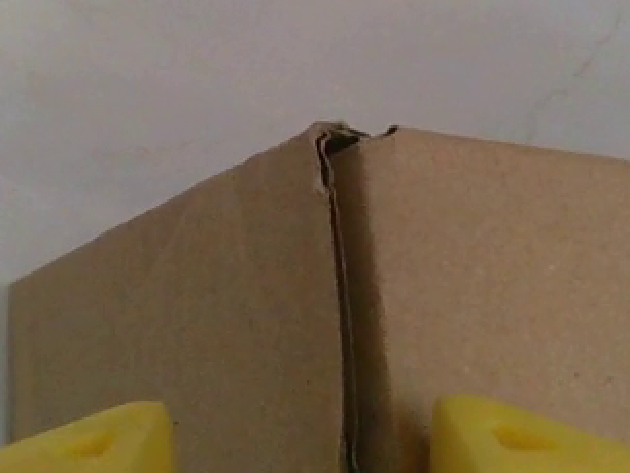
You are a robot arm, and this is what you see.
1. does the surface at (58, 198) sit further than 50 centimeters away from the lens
No.
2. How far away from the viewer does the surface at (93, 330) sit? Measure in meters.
Roughly 0.166 meters.
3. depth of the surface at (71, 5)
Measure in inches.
Roughly 9.5 inches.
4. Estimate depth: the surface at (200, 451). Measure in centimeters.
Roughly 12.5 centimeters.
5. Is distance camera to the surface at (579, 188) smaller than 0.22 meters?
Yes.
